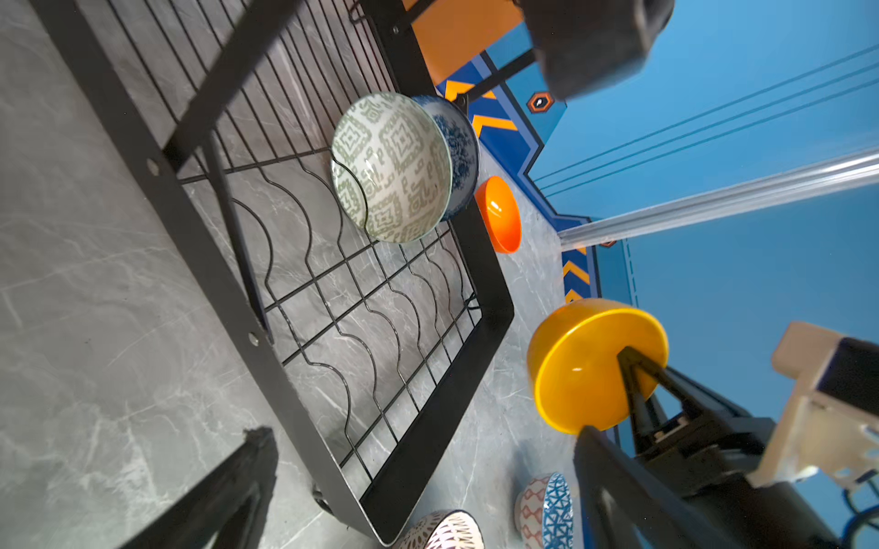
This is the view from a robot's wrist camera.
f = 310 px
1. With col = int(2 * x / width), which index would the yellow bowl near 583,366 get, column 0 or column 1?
column 1
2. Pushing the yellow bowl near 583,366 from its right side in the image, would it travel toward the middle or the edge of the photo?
the middle
